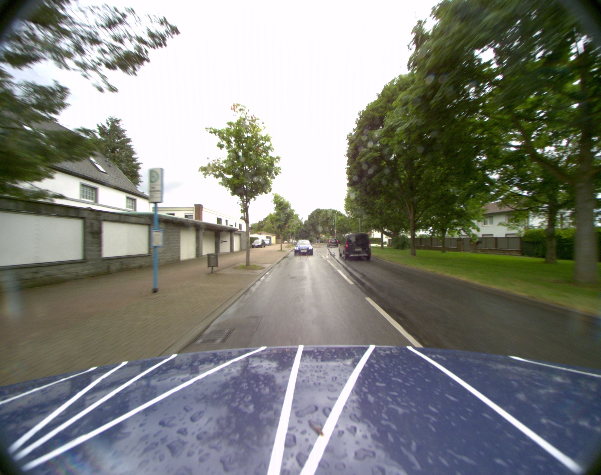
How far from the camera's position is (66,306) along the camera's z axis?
16.0 feet

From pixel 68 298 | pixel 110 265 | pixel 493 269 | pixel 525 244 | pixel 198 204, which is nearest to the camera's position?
pixel 68 298

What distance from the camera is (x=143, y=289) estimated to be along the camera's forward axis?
21.6ft

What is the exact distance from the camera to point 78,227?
704cm

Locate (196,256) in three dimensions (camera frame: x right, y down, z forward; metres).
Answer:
(-7.39, 1.19, 14.90)

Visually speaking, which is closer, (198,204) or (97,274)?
(97,274)

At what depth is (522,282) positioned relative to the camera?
22.1 ft

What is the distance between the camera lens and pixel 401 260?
1299cm

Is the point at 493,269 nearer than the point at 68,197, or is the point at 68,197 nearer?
the point at 493,269

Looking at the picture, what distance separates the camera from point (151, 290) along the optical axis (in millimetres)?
5502

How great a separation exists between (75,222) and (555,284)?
15362 millimetres

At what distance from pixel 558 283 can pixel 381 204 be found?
16.7m

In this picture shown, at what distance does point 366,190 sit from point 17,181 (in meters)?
18.0

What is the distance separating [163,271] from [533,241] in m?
29.0

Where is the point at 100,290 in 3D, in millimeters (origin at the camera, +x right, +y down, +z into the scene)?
(-5931, 1494, 6238)

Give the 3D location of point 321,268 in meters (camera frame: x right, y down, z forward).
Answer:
(1.05, 1.51, 11.04)

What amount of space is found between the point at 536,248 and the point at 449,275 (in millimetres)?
18822

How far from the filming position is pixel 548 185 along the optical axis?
901cm

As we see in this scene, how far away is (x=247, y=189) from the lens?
10777mm

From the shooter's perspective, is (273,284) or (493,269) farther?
(493,269)

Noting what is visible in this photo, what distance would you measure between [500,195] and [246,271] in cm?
1628

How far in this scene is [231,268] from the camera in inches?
451

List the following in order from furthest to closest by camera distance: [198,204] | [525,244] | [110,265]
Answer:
[198,204], [525,244], [110,265]
